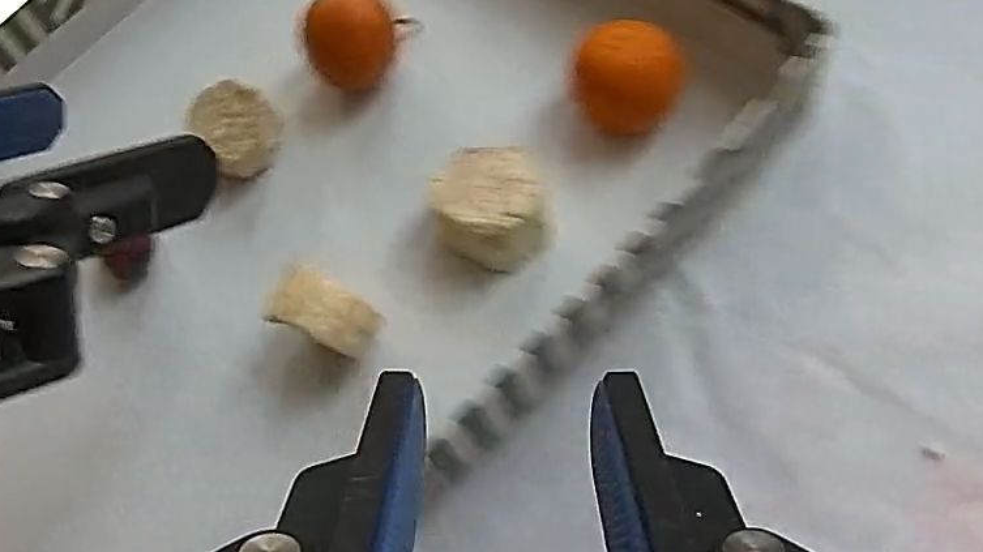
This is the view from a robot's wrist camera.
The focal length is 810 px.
The width across the pale beige fruit chunk at 490,191 works out to 0.029m.
